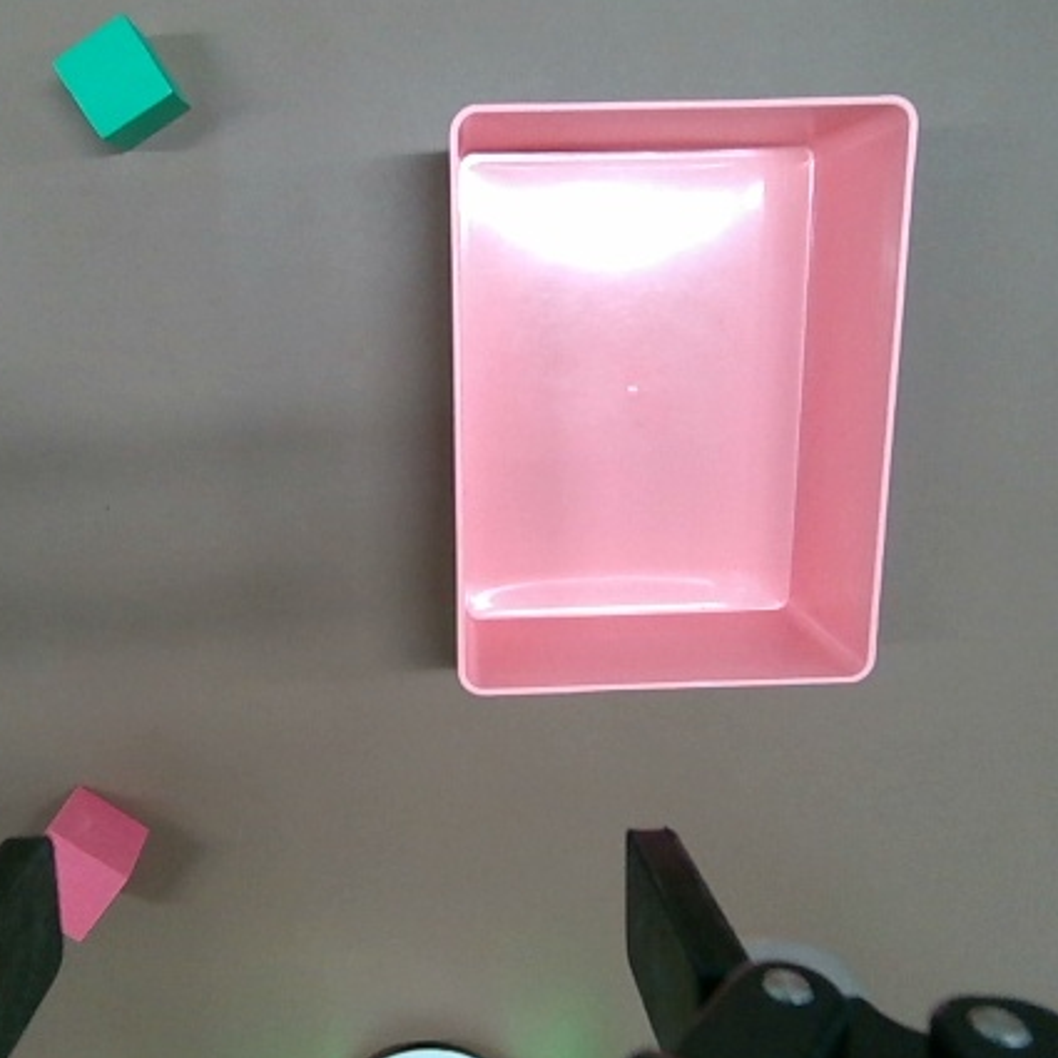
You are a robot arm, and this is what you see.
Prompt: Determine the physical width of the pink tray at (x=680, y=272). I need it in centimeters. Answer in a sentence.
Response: The estimated width of the pink tray at (x=680, y=272) is 25.4 centimeters.

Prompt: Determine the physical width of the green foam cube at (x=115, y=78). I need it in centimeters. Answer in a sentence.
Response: The estimated width of the green foam cube at (x=115, y=78) is 5.0 centimeters.

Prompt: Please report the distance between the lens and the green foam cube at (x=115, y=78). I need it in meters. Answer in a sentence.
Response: The distance between the lens and the green foam cube at (x=115, y=78) is 0.527 meters.

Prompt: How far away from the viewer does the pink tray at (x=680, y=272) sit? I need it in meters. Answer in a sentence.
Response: Along the camera's viewing axis, the pink tray at (x=680, y=272) is 0.602 meters out.

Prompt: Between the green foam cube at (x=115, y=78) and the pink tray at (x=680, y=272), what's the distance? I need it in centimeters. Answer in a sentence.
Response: A string stretched from the green foam cube at (x=115, y=78) to the pink tray at (x=680, y=272) would measure 35.2 centimeters.

